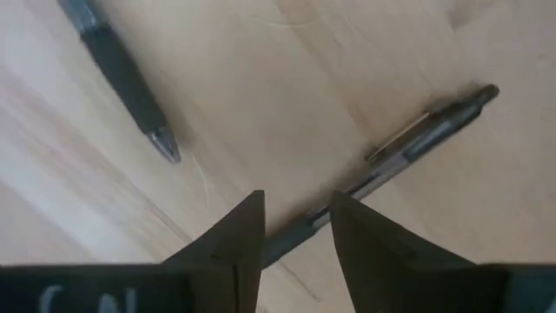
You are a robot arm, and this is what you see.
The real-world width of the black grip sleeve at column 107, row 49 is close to 1.2 cm.
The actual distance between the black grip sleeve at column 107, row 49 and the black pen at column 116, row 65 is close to 0.6 cm.
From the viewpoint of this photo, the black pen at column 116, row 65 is 10.5 cm away.
